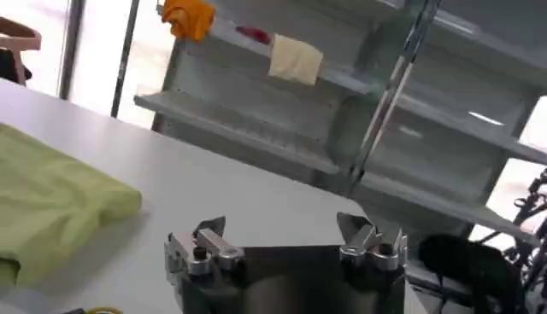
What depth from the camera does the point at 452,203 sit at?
140.1 cm

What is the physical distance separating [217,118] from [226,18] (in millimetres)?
555

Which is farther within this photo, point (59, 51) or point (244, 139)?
point (59, 51)

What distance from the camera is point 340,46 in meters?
1.457

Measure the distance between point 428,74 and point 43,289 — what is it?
166.7 cm

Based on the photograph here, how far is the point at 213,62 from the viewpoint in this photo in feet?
4.787

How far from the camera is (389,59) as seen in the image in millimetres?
1083

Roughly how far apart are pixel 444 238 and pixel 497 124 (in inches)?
27.30

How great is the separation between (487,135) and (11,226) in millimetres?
1500

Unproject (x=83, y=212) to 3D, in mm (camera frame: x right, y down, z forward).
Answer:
(-200, 51, 290)

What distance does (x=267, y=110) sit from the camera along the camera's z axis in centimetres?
152.3

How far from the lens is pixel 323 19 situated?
1.421 metres

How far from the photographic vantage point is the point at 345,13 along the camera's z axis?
138.7cm

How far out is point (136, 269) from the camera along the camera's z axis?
266mm

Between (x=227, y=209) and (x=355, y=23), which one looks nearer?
(x=227, y=209)

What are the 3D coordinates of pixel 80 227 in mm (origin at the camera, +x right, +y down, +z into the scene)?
(-188, 62, 268)

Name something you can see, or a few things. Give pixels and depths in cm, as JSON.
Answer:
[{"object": "folded T-shirt", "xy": [51, 200], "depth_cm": 30.2}]

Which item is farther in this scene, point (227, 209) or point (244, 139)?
point (244, 139)
